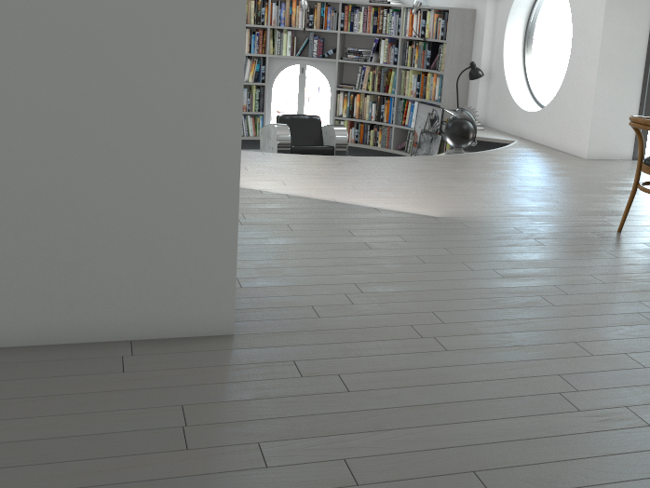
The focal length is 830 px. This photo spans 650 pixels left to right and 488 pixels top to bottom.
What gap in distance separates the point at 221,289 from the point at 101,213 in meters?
0.50

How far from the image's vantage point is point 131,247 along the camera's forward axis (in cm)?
292

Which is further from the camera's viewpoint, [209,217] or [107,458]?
[209,217]

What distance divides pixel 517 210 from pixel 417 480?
3426 millimetres

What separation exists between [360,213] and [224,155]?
7.27ft

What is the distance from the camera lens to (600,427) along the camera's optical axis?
8.29ft

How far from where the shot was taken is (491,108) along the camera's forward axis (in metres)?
9.63

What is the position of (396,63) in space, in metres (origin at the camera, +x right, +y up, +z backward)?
(0.93, 2.35, -10.63)

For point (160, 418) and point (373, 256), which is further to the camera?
point (373, 256)

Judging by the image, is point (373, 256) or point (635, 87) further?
point (635, 87)

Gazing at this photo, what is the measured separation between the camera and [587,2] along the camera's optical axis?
760 cm

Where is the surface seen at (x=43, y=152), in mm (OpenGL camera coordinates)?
(-920, 303, -2763)

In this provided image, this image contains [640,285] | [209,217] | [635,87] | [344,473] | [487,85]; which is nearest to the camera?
[344,473]

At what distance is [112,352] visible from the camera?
2.91 meters

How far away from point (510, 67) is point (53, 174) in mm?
7406

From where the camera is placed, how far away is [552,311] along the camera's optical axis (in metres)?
3.52

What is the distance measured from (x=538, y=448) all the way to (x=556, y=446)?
6cm

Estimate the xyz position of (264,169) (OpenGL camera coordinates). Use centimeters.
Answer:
(-46, 56, -623)

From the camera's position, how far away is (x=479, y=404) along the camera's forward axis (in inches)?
104

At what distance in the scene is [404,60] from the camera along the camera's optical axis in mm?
10529

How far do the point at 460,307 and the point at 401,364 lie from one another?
2.24 feet

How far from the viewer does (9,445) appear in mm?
2302

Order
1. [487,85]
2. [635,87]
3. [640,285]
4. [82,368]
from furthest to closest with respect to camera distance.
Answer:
[487,85]
[635,87]
[640,285]
[82,368]
